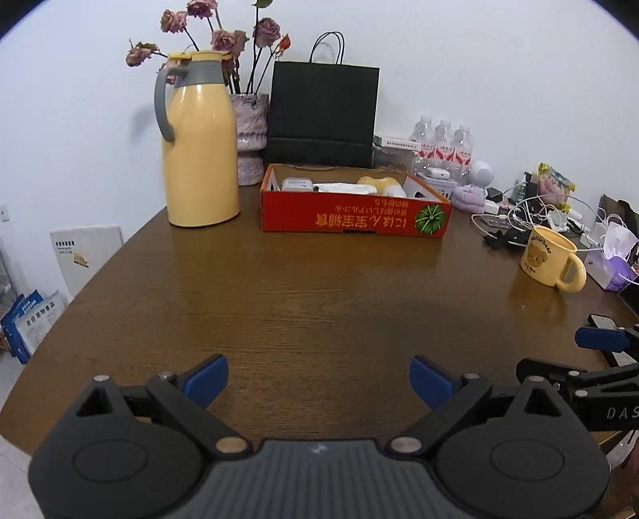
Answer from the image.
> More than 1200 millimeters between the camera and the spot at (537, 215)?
No
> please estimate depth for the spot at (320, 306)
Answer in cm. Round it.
32 centimeters
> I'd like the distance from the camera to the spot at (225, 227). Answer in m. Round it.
0.48 meters
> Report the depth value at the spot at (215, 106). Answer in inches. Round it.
15 inches
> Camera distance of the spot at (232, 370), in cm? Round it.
24 centimeters
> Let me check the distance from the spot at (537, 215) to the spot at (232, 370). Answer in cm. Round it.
91 centimeters
